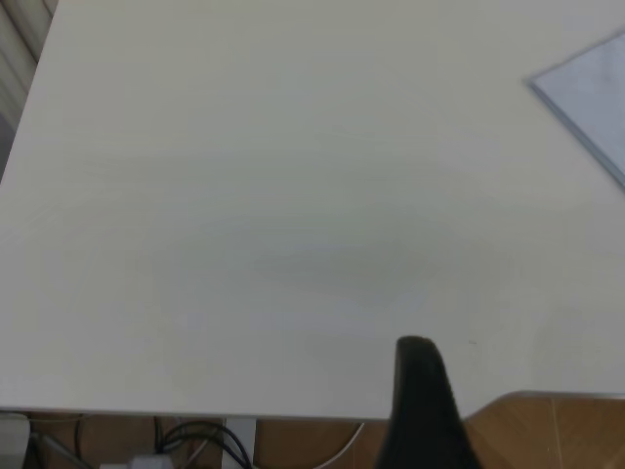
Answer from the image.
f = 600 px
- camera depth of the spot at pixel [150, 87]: 23.0 inches
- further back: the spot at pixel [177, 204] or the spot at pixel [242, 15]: the spot at pixel [242, 15]
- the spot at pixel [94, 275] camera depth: 19.7 inches
